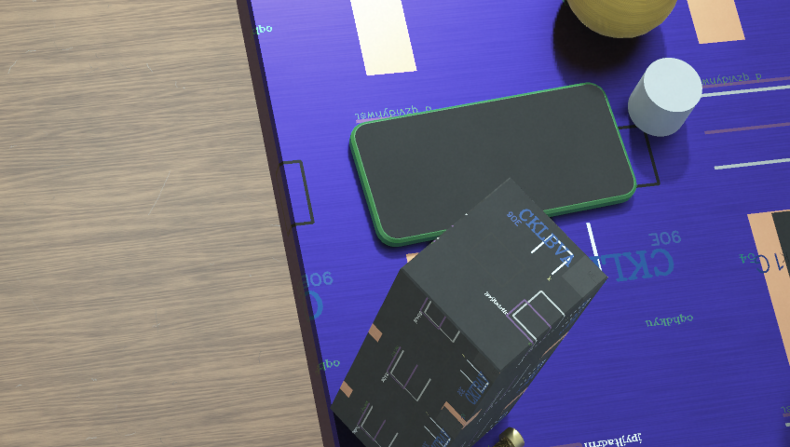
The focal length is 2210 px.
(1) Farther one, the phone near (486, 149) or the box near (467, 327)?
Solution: The phone.
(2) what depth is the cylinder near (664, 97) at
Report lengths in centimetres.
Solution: Roughly 119.0 cm.
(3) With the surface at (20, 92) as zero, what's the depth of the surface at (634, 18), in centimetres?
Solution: Roughly -82.1 cm.
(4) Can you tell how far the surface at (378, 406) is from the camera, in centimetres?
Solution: Roughly 106.3 cm.
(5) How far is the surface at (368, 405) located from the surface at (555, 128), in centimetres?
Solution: Roughly 21.1 cm.
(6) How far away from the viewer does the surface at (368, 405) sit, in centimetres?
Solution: Roughly 107.3 cm.
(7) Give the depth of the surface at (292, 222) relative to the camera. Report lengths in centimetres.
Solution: Roughly 115.3 cm.
